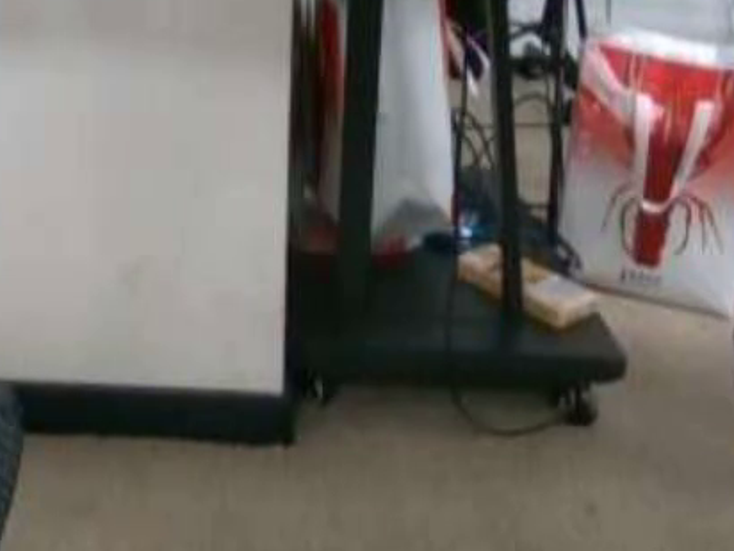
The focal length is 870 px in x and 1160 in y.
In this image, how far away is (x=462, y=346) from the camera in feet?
3.47

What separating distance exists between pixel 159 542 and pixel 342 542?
0.591 ft

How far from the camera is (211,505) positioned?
88.2 centimetres

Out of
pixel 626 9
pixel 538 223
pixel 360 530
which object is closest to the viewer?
pixel 360 530

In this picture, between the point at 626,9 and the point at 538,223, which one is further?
the point at 626,9

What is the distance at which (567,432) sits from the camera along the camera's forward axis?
1074 millimetres

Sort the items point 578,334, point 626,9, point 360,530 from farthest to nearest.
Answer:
1. point 626,9
2. point 578,334
3. point 360,530

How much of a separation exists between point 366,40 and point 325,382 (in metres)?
0.31

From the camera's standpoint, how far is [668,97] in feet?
4.48

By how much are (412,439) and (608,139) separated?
583mm

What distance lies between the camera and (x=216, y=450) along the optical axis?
967 millimetres

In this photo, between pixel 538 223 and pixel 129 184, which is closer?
pixel 129 184

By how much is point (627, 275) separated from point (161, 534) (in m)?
0.88

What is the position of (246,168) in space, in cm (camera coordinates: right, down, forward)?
(-12.7, -8.2, 90.6)

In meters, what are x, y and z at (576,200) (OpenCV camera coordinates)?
(0.336, -0.087, 1.436)

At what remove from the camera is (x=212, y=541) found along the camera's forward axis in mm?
840

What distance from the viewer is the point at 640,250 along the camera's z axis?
1416 millimetres

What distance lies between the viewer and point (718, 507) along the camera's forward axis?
3.203 feet

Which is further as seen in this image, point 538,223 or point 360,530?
point 538,223

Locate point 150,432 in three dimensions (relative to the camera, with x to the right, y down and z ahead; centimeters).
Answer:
(-24.7, 13.6, 96.9)

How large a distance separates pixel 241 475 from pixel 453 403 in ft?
0.98

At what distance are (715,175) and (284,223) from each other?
2.498 ft

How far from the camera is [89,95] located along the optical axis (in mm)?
870
